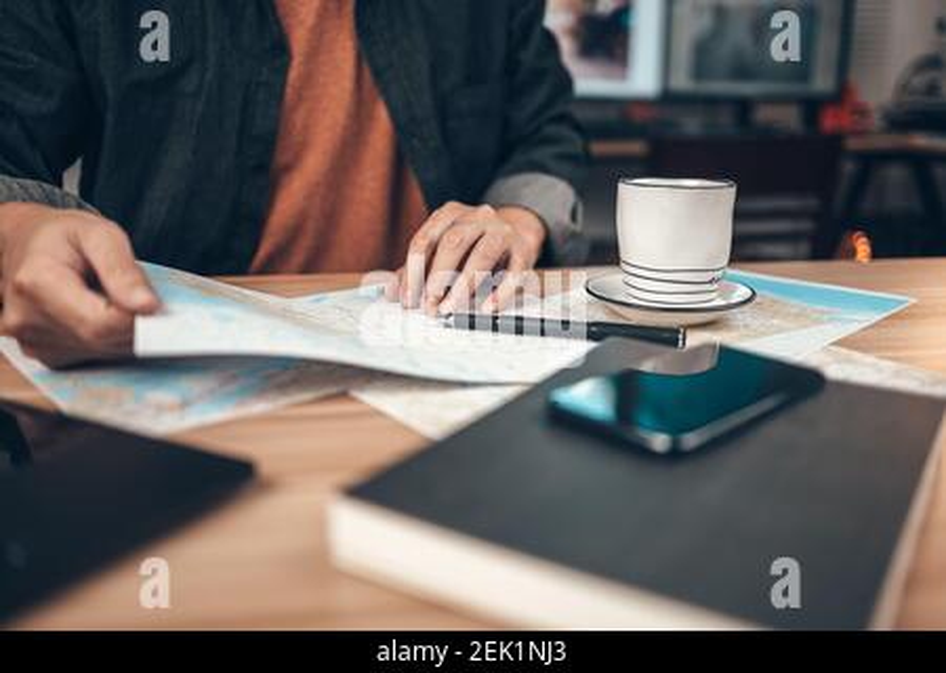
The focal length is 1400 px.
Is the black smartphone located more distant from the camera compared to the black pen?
No.
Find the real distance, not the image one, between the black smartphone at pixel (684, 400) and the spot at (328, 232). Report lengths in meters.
0.596 metres.
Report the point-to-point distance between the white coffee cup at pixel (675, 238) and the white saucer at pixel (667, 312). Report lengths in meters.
0.045 metres.
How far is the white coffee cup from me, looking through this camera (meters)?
0.841 metres.
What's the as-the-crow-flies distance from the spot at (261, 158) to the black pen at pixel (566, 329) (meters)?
0.394 metres.
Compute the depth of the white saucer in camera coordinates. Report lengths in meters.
0.837 metres.
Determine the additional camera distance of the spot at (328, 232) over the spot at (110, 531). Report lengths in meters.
0.613 metres.
